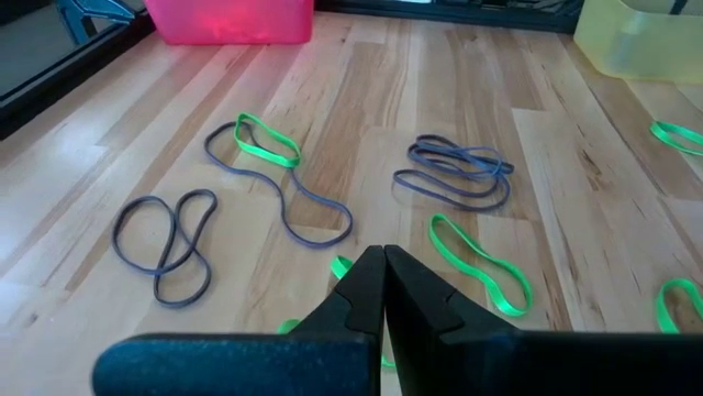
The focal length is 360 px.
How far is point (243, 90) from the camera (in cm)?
33.8
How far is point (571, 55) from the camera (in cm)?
41.7
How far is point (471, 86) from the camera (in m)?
0.358
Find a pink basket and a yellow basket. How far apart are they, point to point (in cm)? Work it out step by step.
Pink basket: at (196, 22), depth ≈ 37.9 cm
Yellow basket: at (640, 43), depth ≈ 34.7 cm
Gap in the image plane ≈ 45.4 cm
Depth gap = 37.9 − 34.7 = 3.2 cm
Straight-line distance = √(gap in the image plane² + depth gap²) = √(45.4² + 3.2²) = 45.5 cm
